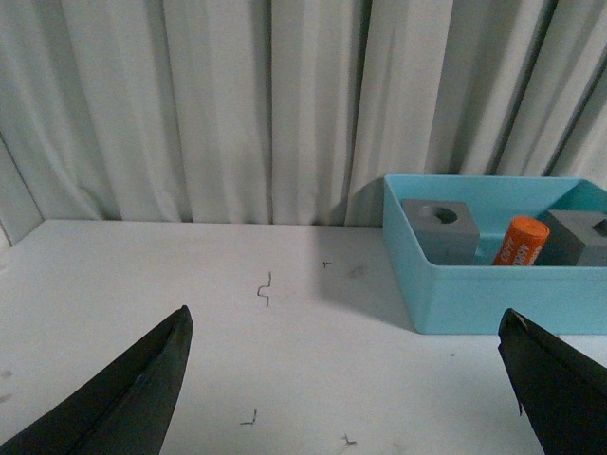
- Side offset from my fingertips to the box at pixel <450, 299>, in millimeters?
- For the box at pixel <450, 299>: 146 millimeters right.
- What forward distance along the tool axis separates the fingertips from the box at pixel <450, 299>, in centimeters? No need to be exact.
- Looks like 23 centimeters.
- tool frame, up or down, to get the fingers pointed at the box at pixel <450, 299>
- It's down.
